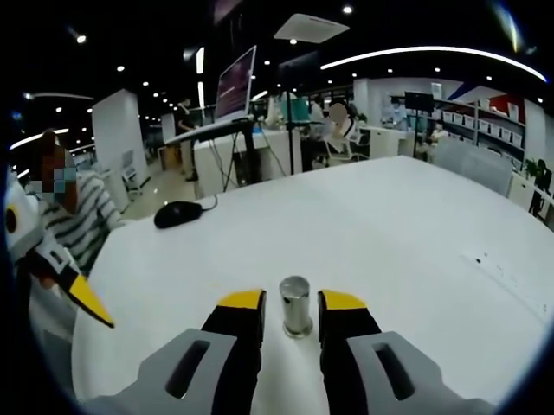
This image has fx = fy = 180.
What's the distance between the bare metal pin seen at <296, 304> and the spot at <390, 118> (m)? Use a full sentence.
The Euclidean distance from the bare metal pin seen at <296, 304> to the spot at <390, 118> measures 5.71 m.
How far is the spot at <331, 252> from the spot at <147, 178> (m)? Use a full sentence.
Between the spot at <331, 252> and the spot at <147, 178>, the distance is 4.93 m.
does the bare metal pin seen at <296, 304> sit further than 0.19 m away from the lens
no
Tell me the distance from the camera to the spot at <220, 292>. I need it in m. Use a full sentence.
The scene depth at the spot at <220, 292> is 0.18 m.
